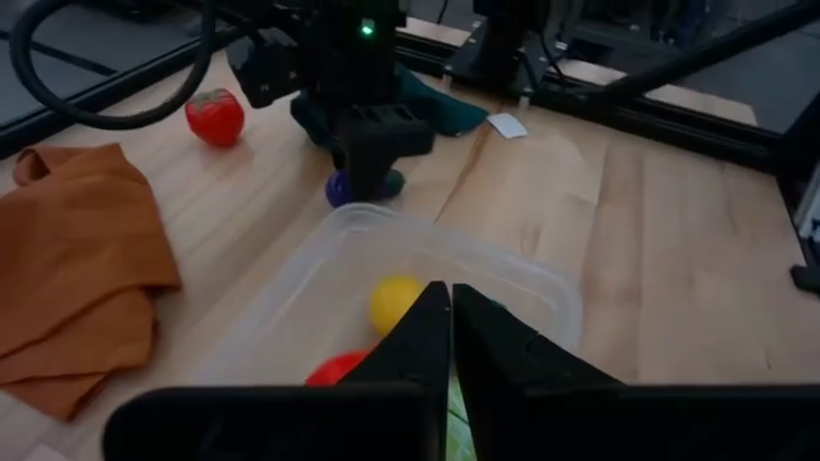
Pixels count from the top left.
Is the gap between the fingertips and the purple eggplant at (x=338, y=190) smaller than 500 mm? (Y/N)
Y
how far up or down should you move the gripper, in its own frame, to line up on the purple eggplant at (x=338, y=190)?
down by 32 mm
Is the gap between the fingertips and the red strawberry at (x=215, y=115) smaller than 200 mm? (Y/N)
N
